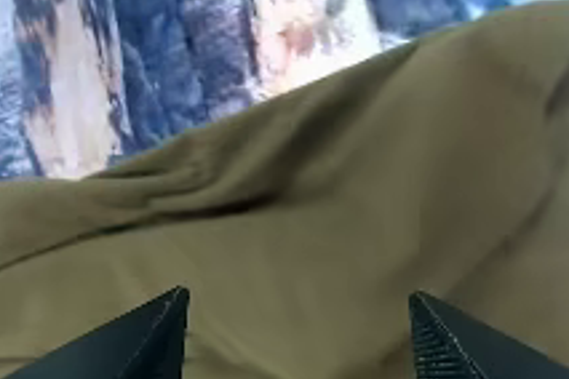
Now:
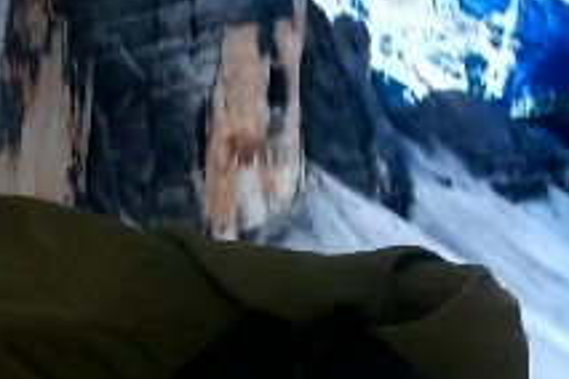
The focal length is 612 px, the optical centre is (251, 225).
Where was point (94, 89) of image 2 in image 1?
[119, 23]
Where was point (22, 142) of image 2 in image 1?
[54, 100]
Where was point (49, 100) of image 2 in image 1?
[71, 46]
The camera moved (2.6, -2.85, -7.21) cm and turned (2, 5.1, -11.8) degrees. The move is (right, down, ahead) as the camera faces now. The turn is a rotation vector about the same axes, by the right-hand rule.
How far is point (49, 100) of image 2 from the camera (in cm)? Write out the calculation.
Same point in image 1: (71, 46)
Lens distortion: small
Corrected for the turn = (71, 46) rotated by (-2, -5.1, 11.8) degrees = (52, 25)
Parallax in y = 25 − 100 = -75 px
Pixels from centre = 25 − 225 = -200 px
Depth = (focal length × move down − pixels from centre × move ahead) / parallax = (612 × (-2.85) − (-200) × (-7.21)) / (-75) = (-1744.2 − 1442) / (-75) = -3186.2 / (-75) = 42.5 cm
